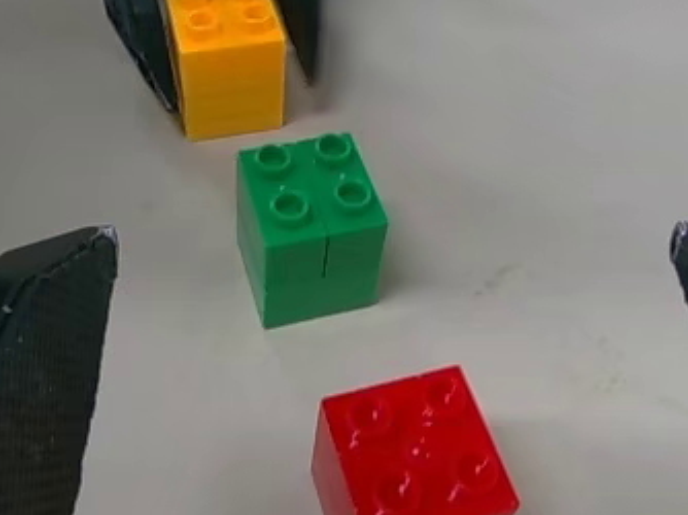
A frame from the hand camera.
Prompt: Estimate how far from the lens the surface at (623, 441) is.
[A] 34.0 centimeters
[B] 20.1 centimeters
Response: B

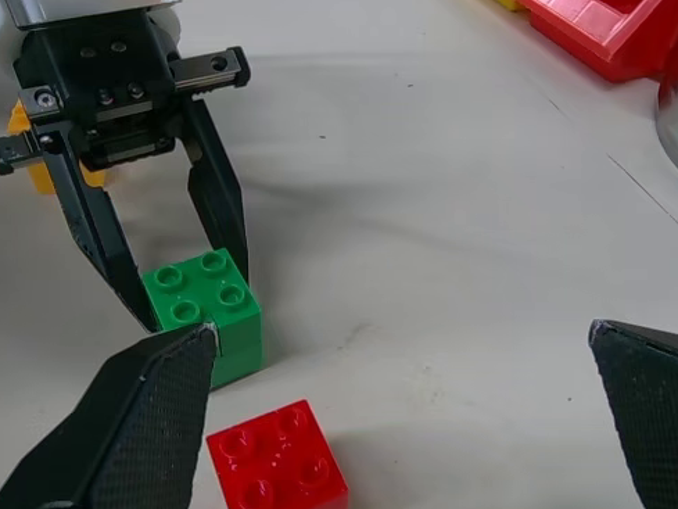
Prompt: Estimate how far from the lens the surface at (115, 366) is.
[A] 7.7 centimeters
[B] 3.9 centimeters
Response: A

